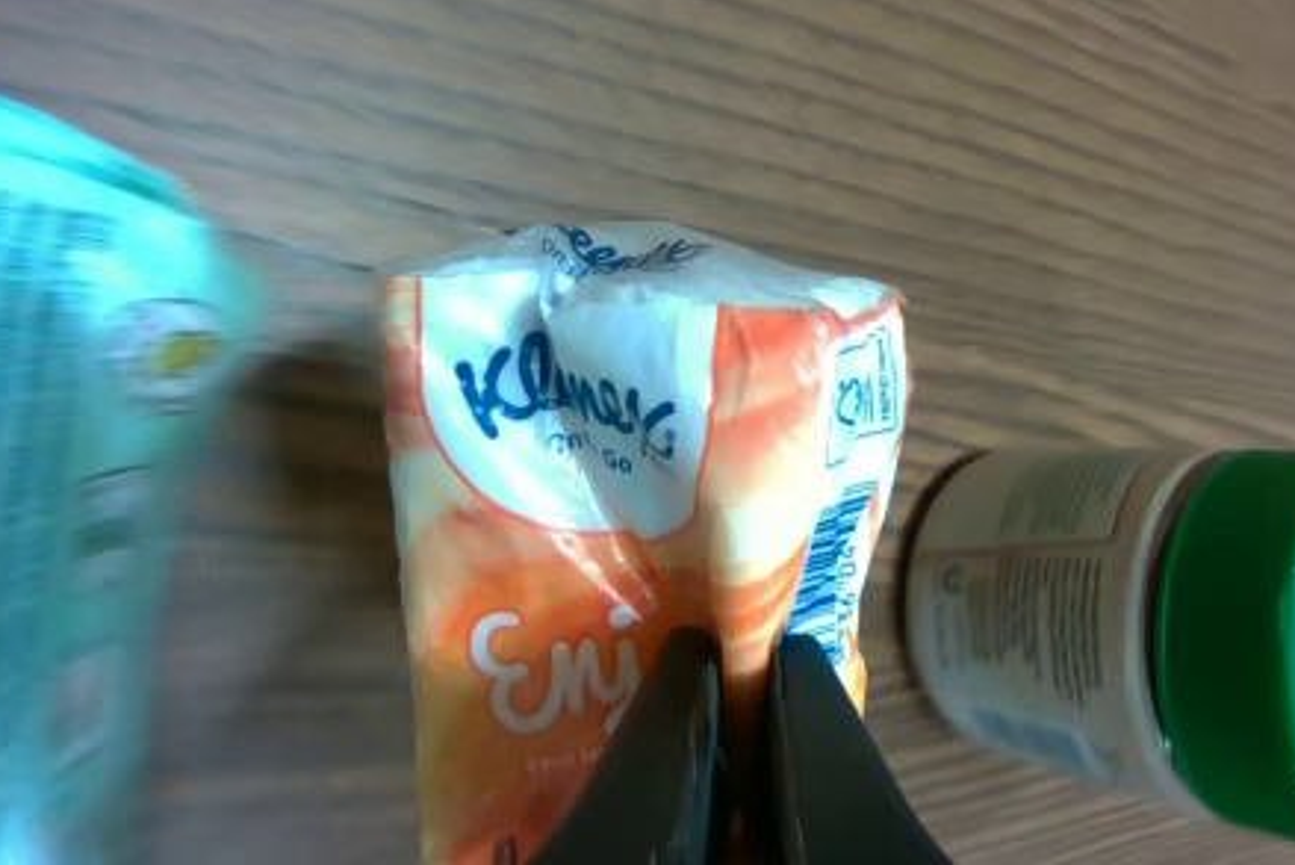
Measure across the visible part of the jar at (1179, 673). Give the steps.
Real size ~ 5.9 cm
Edges: (1168, 800), (1200, 453)
Apparent size = sqrt((1200 - 1168)**2 + (800 - 453)**2) = 348 px
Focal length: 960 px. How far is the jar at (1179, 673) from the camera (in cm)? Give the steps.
Depth = focal length * real size / apparent size = 960 * 5.9 / 348 = 16.3 cm
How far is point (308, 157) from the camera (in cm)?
14.7
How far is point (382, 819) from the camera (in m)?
0.144
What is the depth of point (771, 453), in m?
0.086
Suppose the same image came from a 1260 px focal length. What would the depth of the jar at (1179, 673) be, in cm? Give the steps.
Depth = focal length * real size / apparent size = 1260 * 5.9 / 348 = 21.4 cm
